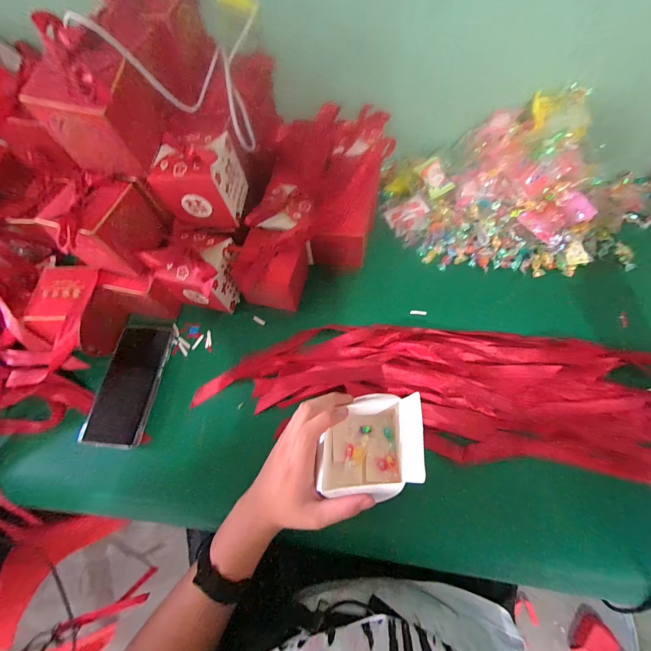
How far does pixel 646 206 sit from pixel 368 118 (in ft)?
1.716

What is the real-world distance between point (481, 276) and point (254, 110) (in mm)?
432

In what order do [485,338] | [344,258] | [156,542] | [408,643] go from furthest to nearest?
[156,542], [344,258], [485,338], [408,643]

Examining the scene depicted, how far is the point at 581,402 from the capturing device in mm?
368

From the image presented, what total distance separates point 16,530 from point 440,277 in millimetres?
924

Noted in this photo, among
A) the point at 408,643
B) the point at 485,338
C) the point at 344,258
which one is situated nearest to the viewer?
the point at 408,643

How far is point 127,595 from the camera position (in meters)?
0.845

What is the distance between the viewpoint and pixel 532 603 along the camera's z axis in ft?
2.915

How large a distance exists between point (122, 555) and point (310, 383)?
2.917 ft

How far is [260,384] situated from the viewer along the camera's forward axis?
42.0cm

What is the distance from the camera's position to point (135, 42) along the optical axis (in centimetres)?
34.4

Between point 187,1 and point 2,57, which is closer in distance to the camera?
point 187,1

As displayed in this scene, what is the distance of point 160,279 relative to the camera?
0.413 metres

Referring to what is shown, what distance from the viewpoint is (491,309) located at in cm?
47.8

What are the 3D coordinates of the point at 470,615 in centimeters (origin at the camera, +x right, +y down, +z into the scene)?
(18.0, 35.8, 36.5)

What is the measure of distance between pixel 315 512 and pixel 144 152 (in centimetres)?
44.7

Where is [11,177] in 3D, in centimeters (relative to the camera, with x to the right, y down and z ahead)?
(-56.0, -26.5, 54.1)

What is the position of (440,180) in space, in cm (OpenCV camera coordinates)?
(19.2, -24.3, 49.2)

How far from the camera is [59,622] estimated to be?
703 mm

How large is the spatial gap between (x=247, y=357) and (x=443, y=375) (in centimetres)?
27.5

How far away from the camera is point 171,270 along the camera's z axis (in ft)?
1.338

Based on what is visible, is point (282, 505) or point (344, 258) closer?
point (282, 505)

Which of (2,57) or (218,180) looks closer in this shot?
(218,180)
